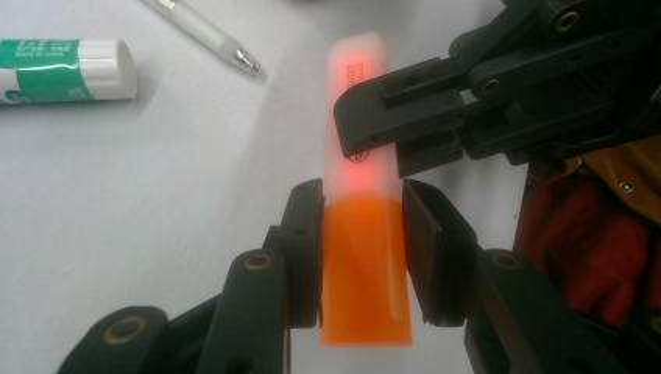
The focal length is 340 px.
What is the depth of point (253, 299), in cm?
5.9
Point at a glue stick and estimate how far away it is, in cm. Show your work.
Position in the image: (56, 70)
Endpoints: (68, 39), (68, 100)
Apparent span = 100 - 39 = 61 px
Physical span ~ 2.4 cm
Depth = focal length * physical span / apparent span = 340 * 2.4 / 61 = 13.4 cm
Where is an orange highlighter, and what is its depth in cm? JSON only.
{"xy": [365, 304], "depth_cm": 7.9}
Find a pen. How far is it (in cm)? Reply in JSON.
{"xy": [234, 50], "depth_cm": 16.8}
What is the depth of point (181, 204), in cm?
15.1
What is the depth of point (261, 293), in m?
0.06
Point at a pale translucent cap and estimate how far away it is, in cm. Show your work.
Position in the image: (108, 74)
Endpoints: (107, 39), (107, 98)
Apparent span = 98 - 39 = 59 px
Physical span ~ 2.4 cm
Depth = focal length * physical span / apparent span = 340 * 2.4 / 59 = 13.8 cm
